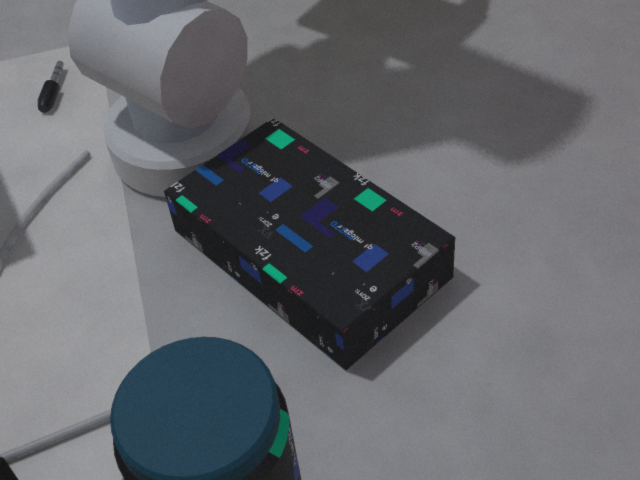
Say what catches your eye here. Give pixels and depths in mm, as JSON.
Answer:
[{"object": "plug", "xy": [50, 89], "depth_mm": 733}]

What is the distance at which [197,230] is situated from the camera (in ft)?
1.976

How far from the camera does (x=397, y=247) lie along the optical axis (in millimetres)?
558

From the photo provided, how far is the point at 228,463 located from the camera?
0.373m

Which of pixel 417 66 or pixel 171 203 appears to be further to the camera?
pixel 417 66

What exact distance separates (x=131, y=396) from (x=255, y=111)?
360 millimetres

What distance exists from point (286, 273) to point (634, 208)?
0.245 metres

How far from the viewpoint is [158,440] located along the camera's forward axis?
0.382 meters

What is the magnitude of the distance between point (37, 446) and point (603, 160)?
1.381ft

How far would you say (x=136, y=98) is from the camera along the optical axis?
1.983 ft

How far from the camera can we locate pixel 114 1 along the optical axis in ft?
1.915

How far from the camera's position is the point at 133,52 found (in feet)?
1.906

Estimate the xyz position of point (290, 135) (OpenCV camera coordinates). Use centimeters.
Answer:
(-2.0, -7.2, 63.3)

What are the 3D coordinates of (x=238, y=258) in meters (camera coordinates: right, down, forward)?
(-0.051, 0.012, 0.576)

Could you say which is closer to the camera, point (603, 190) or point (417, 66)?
point (603, 190)

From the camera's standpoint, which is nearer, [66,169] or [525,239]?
[525,239]

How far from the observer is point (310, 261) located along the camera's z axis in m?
0.556
